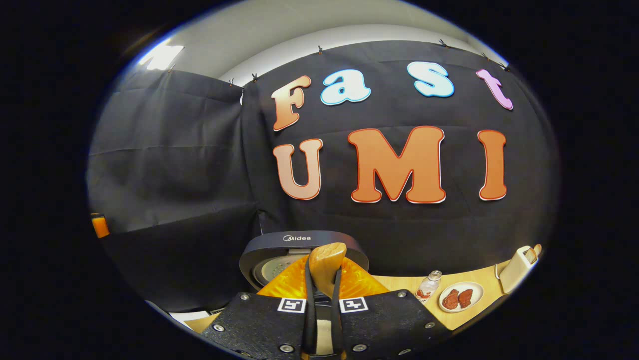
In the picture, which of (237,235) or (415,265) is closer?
(415,265)

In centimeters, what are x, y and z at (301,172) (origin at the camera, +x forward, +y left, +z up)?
(75.4, 9.9, 5.9)

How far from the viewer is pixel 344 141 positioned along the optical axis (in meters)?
0.62

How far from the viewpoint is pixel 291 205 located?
2.780ft

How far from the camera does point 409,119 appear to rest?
0.50 meters

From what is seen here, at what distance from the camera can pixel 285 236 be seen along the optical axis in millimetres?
217

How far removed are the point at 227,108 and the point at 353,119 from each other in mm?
852

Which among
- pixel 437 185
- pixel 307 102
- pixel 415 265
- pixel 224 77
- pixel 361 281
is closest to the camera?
pixel 361 281

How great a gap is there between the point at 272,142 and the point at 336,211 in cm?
54.5

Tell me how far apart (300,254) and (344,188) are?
0.47 metres

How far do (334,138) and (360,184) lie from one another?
242 millimetres

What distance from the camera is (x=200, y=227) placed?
59.6cm

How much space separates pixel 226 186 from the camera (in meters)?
0.79

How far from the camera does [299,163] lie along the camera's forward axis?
2.467ft

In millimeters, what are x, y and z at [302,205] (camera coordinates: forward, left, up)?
(793, 97, -126)

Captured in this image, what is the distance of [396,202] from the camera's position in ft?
1.81

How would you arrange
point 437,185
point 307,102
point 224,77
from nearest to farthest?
point 437,185, point 307,102, point 224,77

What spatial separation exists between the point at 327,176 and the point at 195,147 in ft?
2.34

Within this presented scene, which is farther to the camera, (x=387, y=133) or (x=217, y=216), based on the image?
(x=217, y=216)

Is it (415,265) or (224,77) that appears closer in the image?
(415,265)

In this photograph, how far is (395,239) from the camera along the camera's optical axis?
561 millimetres

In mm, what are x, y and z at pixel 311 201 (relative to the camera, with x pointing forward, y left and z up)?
(751, 51, -94)

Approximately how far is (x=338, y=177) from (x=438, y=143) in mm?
432
